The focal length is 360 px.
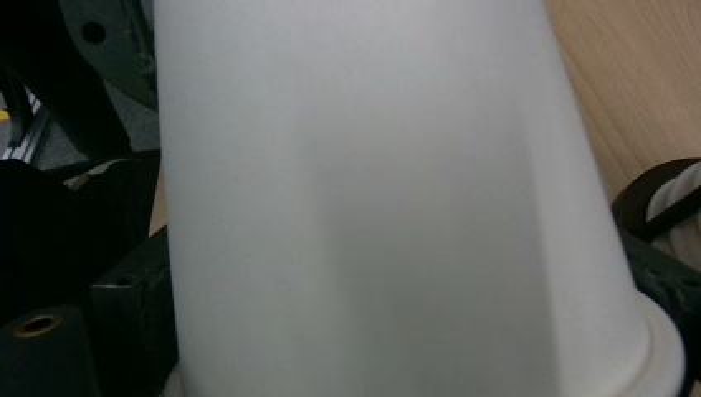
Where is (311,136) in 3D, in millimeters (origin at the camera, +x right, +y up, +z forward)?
(-6, 9, 54)

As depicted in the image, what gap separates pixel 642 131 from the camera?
0.200 m

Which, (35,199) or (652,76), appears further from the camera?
(35,199)

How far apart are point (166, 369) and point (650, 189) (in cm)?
20.8

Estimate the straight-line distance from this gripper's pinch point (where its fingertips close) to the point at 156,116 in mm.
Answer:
1073

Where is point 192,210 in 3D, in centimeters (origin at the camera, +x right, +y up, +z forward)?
(-2.6, -0.2, 5.9)

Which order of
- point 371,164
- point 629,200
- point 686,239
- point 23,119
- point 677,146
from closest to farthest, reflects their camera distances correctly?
1. point 371,164
2. point 686,239
3. point 629,200
4. point 677,146
5. point 23,119

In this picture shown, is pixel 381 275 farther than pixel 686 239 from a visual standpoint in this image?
No

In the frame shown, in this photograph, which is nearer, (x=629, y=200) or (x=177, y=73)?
(x=177, y=73)

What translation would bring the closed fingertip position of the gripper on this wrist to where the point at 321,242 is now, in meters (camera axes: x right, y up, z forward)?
(-0.013, 0.000, -0.058)

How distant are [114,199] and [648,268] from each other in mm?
361

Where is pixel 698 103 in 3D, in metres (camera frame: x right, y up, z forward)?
(0.203, 0.055, 0.208)

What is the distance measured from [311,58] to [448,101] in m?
0.022

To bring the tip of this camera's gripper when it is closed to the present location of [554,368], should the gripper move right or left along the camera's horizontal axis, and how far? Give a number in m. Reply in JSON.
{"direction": "right", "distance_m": 0.023}

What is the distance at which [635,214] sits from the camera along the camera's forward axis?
164mm

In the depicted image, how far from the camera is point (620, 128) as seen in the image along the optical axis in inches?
7.94

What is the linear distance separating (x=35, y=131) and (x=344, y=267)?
49.62 inches

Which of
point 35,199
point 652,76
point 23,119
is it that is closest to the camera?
point 652,76

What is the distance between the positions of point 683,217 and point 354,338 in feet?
0.482

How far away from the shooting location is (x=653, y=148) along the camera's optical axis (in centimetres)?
19.4

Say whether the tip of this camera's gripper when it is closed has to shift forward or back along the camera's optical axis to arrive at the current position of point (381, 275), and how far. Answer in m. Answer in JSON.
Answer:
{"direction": "back", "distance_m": 0.058}

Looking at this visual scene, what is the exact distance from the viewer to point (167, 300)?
67mm

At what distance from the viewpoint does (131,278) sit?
0.210 ft

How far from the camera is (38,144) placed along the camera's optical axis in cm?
94.8

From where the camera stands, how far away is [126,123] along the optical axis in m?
0.991

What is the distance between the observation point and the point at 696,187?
0.454 ft

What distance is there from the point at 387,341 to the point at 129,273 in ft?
0.156
